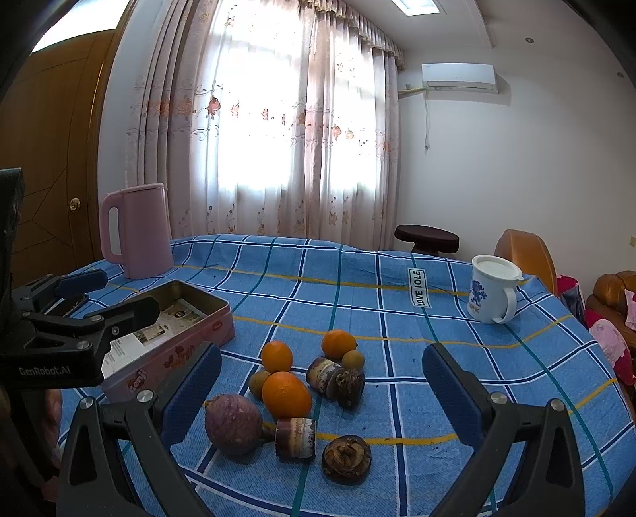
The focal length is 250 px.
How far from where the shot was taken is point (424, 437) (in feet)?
0.545

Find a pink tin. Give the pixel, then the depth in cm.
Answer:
(187, 342), 23.5 cm

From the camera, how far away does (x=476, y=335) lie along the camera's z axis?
318mm

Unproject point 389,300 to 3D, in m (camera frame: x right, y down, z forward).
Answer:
(0.122, 0.046, 0.418)

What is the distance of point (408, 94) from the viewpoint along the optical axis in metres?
2.036

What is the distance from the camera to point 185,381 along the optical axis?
2.90 inches

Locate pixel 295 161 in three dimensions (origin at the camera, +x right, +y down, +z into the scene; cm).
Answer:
(-15.4, -70.4, 140.6)

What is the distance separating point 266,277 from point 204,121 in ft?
3.382

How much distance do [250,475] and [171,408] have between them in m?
0.131

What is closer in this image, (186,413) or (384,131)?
(186,413)

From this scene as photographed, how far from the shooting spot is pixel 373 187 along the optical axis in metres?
2.114

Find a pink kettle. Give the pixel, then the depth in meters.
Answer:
(137, 231), 0.428 meters

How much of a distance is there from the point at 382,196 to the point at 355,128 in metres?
0.731

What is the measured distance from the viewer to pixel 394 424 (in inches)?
7.25

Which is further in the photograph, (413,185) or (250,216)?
(413,185)

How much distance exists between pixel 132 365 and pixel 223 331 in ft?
0.431

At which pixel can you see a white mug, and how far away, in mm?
(495,288), 317 mm

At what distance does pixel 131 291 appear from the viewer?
1.274ft

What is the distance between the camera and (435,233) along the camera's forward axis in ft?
6.577

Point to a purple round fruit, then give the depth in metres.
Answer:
[233, 424], 0.143 metres

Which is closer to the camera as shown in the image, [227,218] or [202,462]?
[202,462]
